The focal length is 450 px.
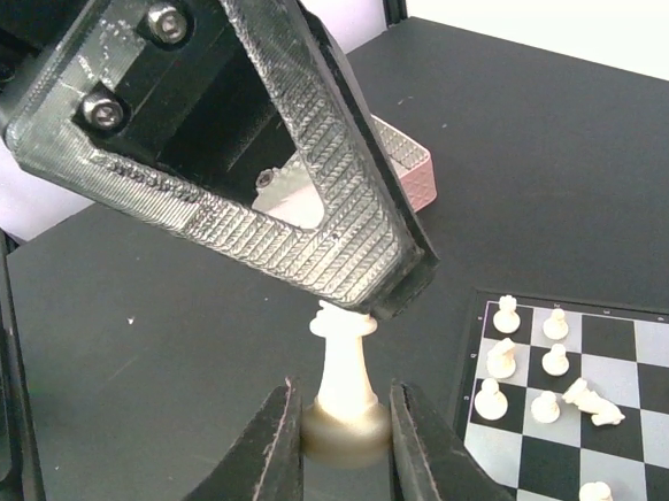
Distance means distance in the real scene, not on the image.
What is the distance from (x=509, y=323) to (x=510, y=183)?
17.8cm

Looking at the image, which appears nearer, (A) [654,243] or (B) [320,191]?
(B) [320,191]

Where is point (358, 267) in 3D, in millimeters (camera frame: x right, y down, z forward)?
(4, 3, 75)

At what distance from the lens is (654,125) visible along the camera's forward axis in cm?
44.3

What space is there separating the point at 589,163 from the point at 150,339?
451 mm

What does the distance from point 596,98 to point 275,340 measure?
1.425 feet

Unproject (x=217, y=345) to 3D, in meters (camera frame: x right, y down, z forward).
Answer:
(-0.103, 0.084, 0.396)

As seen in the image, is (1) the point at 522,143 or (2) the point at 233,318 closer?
(2) the point at 233,318

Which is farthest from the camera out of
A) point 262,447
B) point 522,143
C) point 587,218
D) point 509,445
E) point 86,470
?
point 522,143

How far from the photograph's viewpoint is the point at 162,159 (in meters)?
0.105

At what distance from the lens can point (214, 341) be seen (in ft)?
1.309

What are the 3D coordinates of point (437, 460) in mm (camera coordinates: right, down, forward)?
(14, 29, 61)

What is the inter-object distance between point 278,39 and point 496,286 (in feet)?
1.070

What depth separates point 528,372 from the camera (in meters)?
0.297

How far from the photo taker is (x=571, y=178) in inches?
16.67

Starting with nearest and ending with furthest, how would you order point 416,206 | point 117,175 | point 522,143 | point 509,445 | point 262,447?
1. point 262,447
2. point 117,175
3. point 509,445
4. point 416,206
5. point 522,143

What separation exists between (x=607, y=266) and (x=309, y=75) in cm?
35.4

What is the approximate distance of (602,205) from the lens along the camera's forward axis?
1.292 feet

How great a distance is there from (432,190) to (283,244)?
0.383 m

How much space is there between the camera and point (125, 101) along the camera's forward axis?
9.0 cm

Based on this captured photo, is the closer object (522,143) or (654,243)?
(654,243)

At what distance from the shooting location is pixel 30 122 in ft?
0.289

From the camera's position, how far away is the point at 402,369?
0.338m
